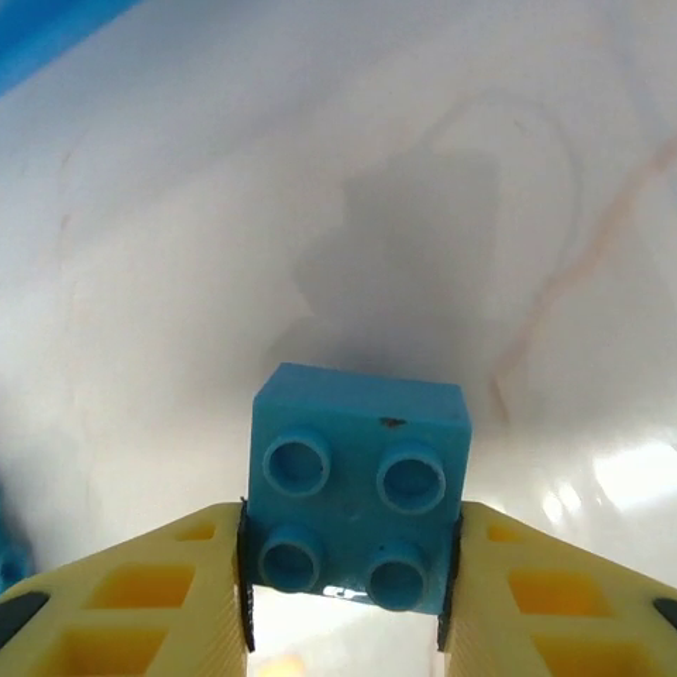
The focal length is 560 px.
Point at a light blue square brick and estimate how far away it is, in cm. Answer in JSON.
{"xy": [357, 481], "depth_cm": 8.2}
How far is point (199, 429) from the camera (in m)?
0.117
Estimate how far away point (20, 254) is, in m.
0.114
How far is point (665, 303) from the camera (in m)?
0.100
